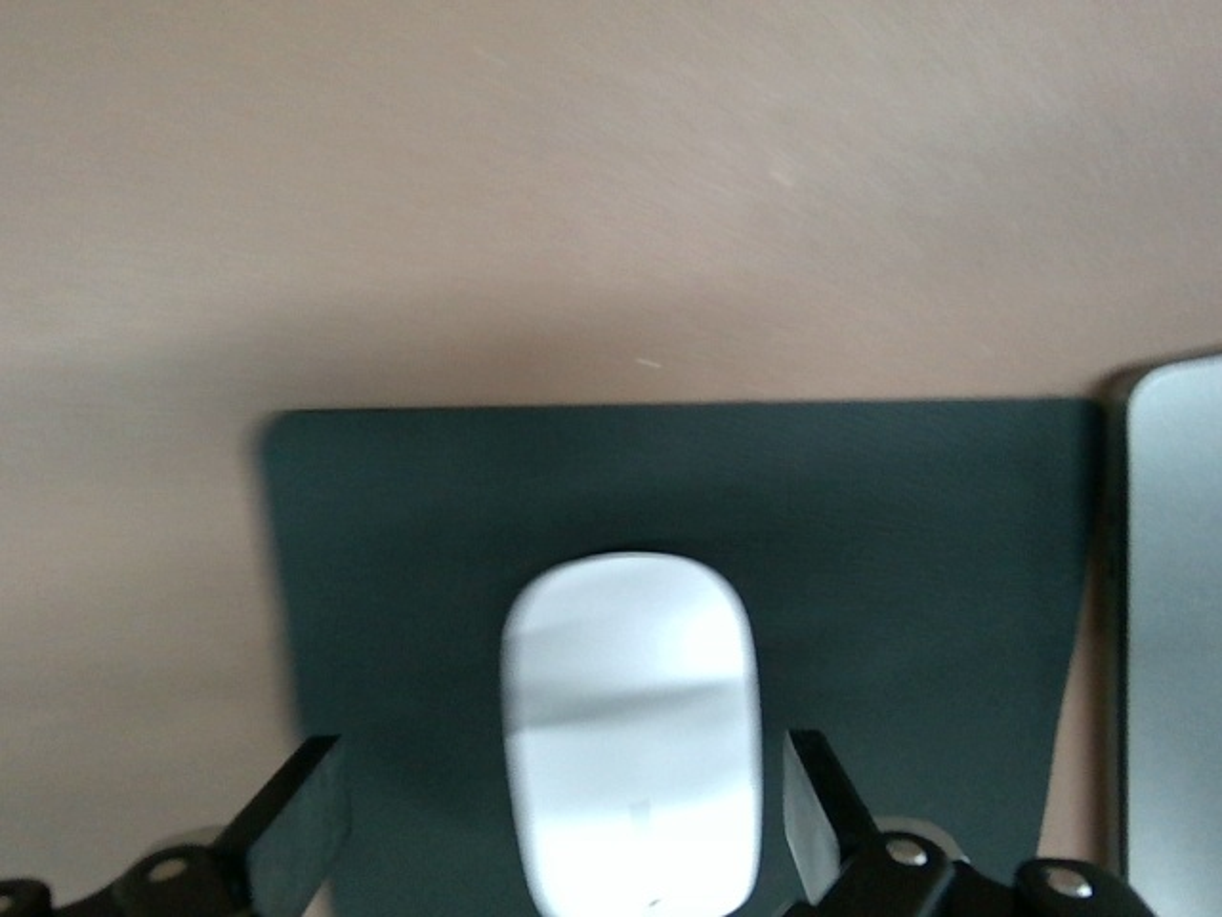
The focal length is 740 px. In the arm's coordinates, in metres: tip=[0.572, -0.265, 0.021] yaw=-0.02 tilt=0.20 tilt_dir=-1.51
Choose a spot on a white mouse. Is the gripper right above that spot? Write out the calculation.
White mouse: pixel (631, 728)
Where the gripper would land: (572, 711)
Offset right in the image ≈ 0.014 m
Offset up in the image ≈ -0.005 m
Image right, in the arm's axes = (cos(yaw), sin(yaw)) = (cos(-0.02), sin(-0.02)) = (1.000, -0.020)
Image up, in the arm's axes = (-sin(yaw), cos(yaw)) = (0.020, 1.000)
Move = offset right * image right + offset up * image up = 0.014 * (1.000, -0.020) + (-0.005) * (0.020, 1.000) = (0.014, -0.005) m
New position = tip + move = (0.572, -0.265) + (0.014, -0.005) = (0.586, -0.270) m
Length of the move = sqrt(0.014^2 + (-0.005)^2) = 0.015 m
Lined up (within 0.02 m)? 0.015 < 0.02, so yes
